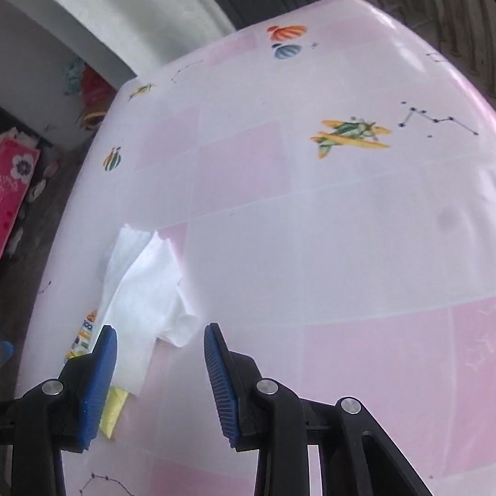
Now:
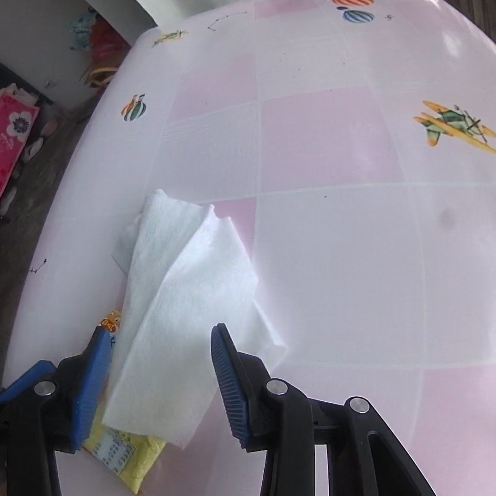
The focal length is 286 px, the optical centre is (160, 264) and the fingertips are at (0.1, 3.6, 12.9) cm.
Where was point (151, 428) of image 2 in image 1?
[117, 382]
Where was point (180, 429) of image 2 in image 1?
[134, 380]
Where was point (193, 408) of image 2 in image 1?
[140, 362]
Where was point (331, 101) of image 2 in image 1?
[248, 137]
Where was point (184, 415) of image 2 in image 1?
[135, 369]
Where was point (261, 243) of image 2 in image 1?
[188, 253]
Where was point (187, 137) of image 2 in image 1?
[147, 182]
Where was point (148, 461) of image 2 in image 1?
[116, 409]
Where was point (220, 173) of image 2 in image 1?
[166, 207]
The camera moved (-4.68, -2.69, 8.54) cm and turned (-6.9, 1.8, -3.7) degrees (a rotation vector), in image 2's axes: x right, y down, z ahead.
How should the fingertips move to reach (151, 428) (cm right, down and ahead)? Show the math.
Same point in image 1: (117, 382)
Lens distortion: too large to triangulate
Depth by eye: about 15.9 cm
Right of the camera: about -0.6 cm
Down from the camera: about 10.4 cm
Offset = (right, down, depth) - fingertips = (-0.6, 10.4, 15.9) - (0.1, 3.6, 12.9) = (-0.7, 6.8, 3.0) cm
Between the fingers? no
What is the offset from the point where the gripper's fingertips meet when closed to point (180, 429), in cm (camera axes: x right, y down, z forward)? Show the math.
Same point in image 1: (134, 380)
Lens distortion: too large to triangulate
Depth by eye: about 15.9 cm
Right of the camera: about 1.3 cm
Down from the camera: about 10.4 cm
Offset = (right, down, depth) - fingertips = (1.3, 10.4, 15.9) - (0.1, 3.6, 12.9) = (1.2, 6.8, 3.0) cm
Between the fingers? no
